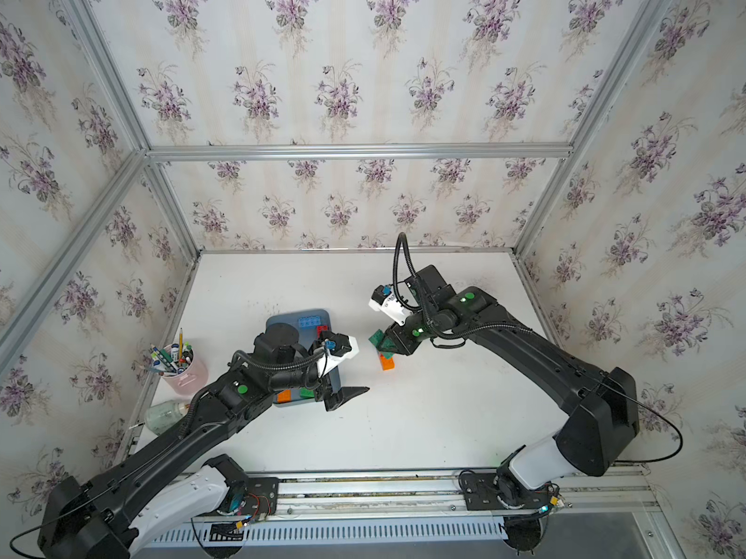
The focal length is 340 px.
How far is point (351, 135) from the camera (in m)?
0.972
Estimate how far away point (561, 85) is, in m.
0.868
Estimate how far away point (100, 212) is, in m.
0.763
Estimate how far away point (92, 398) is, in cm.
78.3
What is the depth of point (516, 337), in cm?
51.1
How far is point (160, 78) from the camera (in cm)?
84.1
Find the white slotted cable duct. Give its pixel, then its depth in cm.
(215, 533), 72.8 cm
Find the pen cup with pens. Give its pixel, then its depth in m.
(181, 369), 0.821 m
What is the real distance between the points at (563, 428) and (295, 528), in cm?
56.8
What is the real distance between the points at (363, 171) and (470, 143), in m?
0.321
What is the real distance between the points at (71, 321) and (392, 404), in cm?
75.7
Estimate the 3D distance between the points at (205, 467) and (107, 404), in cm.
37.5
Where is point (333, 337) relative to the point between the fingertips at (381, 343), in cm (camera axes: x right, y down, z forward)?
-10.8, -3.3, -11.9
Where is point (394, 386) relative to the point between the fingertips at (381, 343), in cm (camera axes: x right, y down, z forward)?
4.6, 14.0, 13.2
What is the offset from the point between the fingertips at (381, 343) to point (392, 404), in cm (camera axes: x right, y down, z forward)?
3.6, 17.4, 9.5
